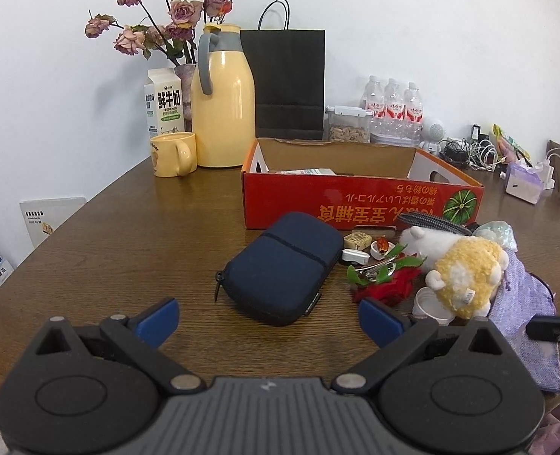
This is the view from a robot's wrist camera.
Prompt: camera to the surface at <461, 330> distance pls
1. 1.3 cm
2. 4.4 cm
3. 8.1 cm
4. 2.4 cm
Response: 3.

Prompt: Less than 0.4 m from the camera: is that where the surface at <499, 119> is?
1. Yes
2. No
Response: 2.

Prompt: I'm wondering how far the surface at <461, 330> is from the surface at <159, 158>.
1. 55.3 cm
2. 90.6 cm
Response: 1.

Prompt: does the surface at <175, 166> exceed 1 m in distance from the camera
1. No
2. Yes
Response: 1.

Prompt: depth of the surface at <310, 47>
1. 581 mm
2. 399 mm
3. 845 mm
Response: 1.

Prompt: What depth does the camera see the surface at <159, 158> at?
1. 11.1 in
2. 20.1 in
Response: 2.

